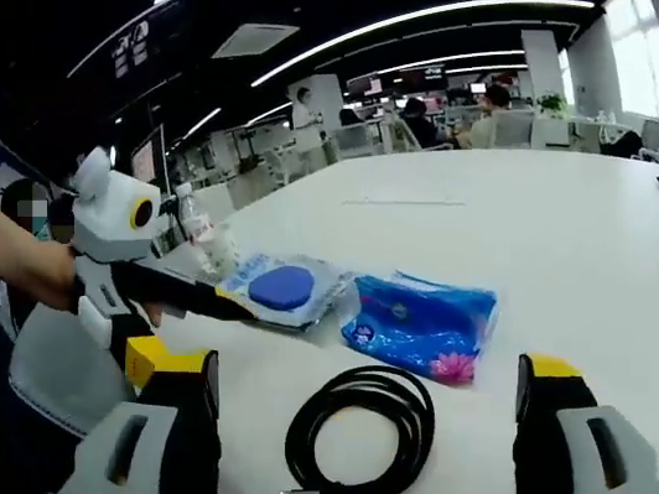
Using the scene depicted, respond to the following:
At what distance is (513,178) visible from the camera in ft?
1.620

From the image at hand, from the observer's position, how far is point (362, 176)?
33.70 inches

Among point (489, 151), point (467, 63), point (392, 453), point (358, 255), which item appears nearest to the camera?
point (392, 453)

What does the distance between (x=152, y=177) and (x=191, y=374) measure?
932 mm

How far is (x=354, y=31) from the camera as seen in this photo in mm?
3106

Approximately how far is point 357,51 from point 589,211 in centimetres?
581.8

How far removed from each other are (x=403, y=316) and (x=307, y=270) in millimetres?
166

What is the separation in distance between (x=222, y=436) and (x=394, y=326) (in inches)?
7.52

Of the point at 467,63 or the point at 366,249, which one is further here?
the point at 467,63

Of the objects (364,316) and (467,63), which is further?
(467,63)

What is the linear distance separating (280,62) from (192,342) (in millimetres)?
5256

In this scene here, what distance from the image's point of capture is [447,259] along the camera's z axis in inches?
12.24

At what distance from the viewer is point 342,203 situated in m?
0.638

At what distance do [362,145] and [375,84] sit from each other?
106.3 cm

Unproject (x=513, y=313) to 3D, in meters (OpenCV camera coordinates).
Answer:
(0.171, 0.066, 0.197)

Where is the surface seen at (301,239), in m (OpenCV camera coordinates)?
(-0.054, -0.014, 0.503)

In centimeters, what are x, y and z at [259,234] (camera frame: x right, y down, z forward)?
(-16.6, -2.8, 60.4)

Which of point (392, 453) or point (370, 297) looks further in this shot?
point (370, 297)

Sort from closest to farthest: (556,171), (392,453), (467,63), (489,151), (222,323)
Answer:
1. (392,453)
2. (222,323)
3. (556,171)
4. (489,151)
5. (467,63)

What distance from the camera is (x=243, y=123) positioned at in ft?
16.153

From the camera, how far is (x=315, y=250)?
44.3 cm

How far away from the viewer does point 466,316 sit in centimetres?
18.7

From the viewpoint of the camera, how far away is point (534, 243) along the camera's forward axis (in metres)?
0.272
